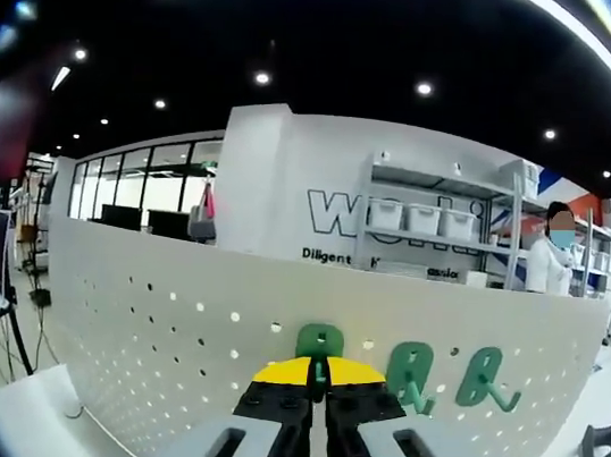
For this image, determine the depth of the green hook at column 318, row 345.
About 0.12 meters.

From this vantage point, how far off is the point at column 149, row 187?
About 3.70 meters.

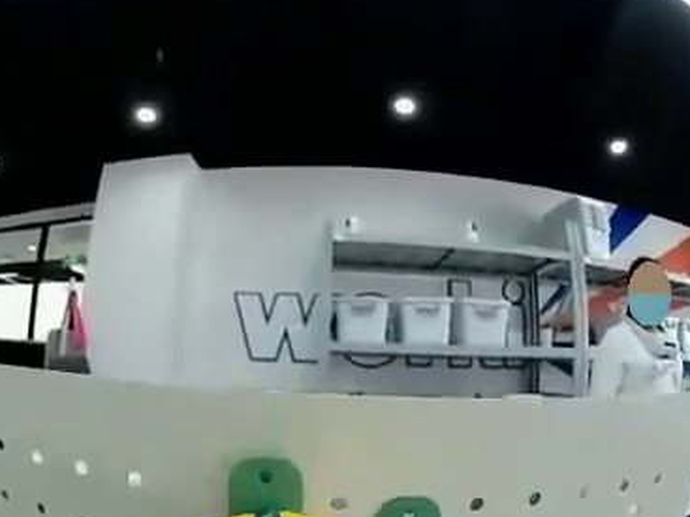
For this image, determine the depth of the green hook at column 266, row 484.
About 0.12 meters.

From this vantage point, how far off is the point at column 472, row 205?
About 2.89 meters.

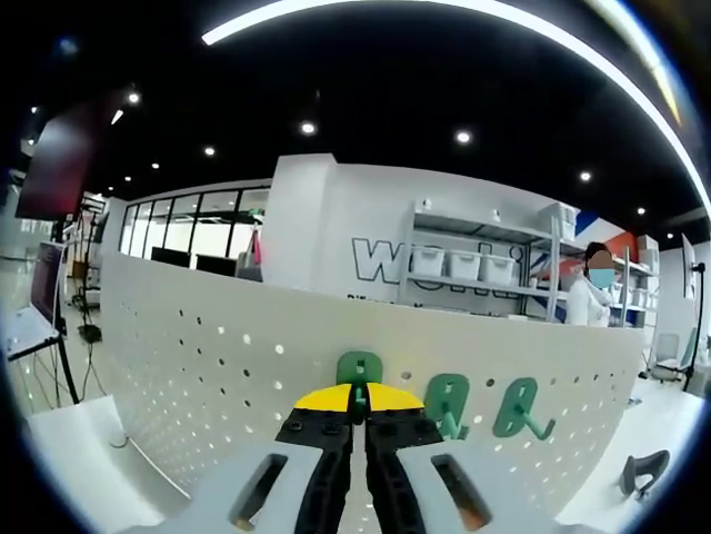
For this image, determine the depth of the point at column 488, row 199.
About 2.44 meters.

From this vantage point, how far off is the green hook at column 357, row 375?
About 0.12 meters.

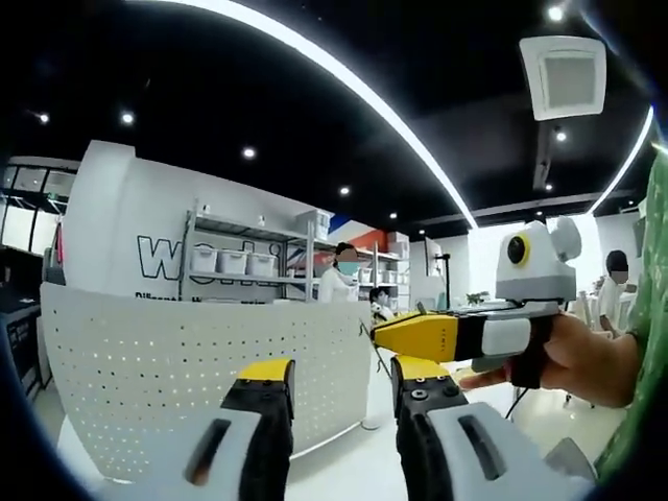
For this image, determine the depth of the point at column 511, row 173.
About 2.74 meters.

From this vantage point, how far off is the point at column 493, row 102?
About 1.50 meters.

